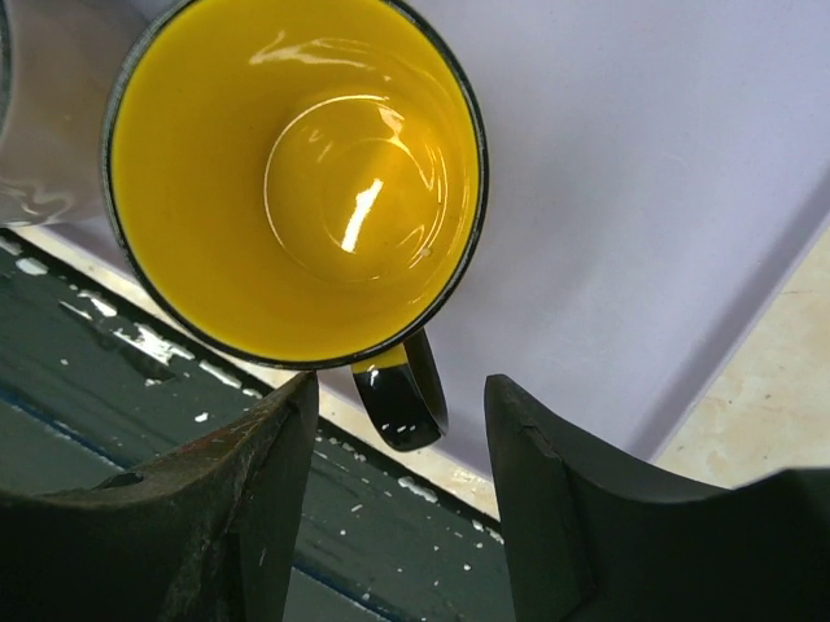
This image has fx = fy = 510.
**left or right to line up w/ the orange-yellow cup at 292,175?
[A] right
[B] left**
[B]

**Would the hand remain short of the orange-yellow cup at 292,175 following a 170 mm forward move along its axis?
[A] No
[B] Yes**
[A]

